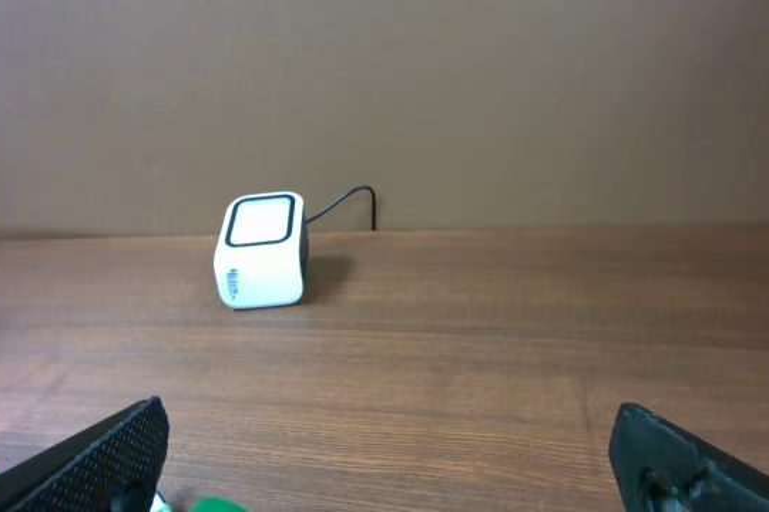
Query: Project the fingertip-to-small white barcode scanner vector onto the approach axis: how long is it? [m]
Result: 0.359 m
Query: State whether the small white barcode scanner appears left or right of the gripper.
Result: left
